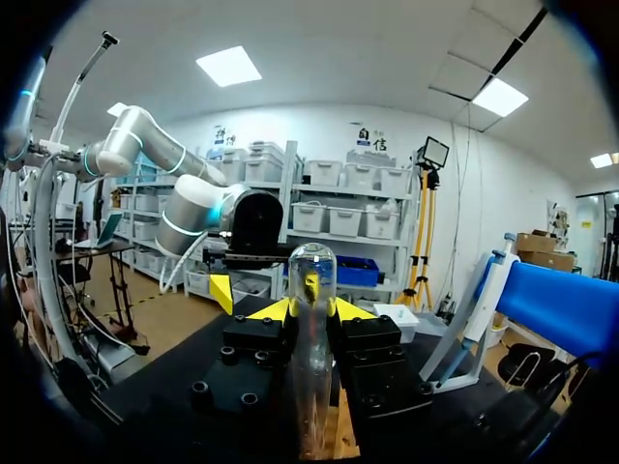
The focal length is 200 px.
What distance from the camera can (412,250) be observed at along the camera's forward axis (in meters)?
1.662

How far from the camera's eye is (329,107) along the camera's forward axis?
7.681 ft

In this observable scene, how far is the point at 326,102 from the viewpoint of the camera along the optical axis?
7.713ft

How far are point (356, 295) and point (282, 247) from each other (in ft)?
6.775

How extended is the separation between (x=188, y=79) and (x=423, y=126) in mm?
3094

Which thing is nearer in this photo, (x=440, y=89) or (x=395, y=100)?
(x=440, y=89)

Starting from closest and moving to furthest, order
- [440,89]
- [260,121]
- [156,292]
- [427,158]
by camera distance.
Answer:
[427,158], [440,89], [156,292], [260,121]

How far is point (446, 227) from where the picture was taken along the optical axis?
210.5 centimetres

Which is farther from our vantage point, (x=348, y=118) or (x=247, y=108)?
(x=247, y=108)

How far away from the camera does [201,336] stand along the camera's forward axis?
0.376 meters

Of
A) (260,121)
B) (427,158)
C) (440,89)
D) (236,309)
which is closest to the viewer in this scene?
(236,309)

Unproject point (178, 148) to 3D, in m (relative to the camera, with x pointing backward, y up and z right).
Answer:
(-0.508, 0.244, -0.427)

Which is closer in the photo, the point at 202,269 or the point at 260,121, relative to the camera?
the point at 202,269

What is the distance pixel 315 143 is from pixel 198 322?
7.747ft

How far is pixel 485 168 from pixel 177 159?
127.98 inches

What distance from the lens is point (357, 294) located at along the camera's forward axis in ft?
7.037

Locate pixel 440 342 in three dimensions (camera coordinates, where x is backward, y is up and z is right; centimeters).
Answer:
(-24.5, -19.2, 20.8)

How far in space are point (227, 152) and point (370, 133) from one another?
1.690 m

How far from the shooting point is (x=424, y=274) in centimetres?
174.2

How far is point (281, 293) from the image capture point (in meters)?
1.858

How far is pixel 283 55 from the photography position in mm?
1490

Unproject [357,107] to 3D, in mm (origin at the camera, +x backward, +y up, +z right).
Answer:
(-2288, 1526, 566)

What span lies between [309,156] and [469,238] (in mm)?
2304
